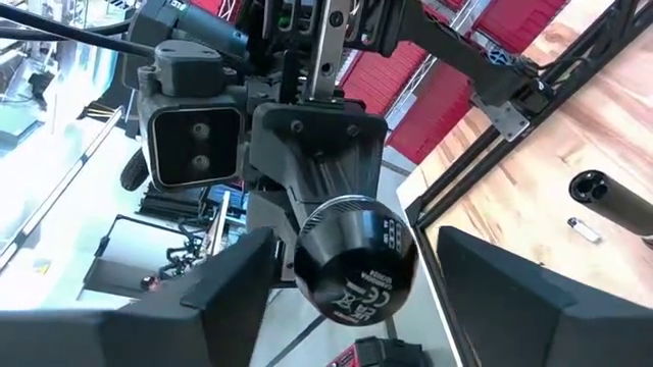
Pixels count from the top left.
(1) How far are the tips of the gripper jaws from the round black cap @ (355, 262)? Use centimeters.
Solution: 0.8 cm
